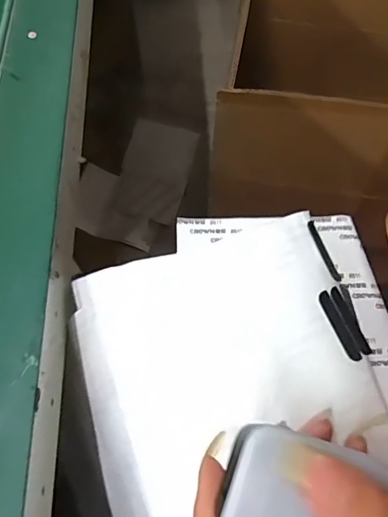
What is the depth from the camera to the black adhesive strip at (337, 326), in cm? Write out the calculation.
Edges: (321, 292), (358, 361)
Physical size parallel to the image plane ≈ 4.1 cm
Apparent size = √((358 − 321)² + (361 − 292)²) = 78 px
Focal length ≈ 450 px
Depth = focal length × physical size / apparent size = 450 × 4.1 / 78 = 23.7 cm
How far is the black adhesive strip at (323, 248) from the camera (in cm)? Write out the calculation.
Edges: (308, 221), (339, 283)
Physical size parallel to the image plane ≈ 4.0 cm
Apparent size = √((339 − 308)² + (283 − 221)²) = 69 px
Depth = focal length × physical size / apparent size = 450 × 4.0 / 69 = 26.1 cm
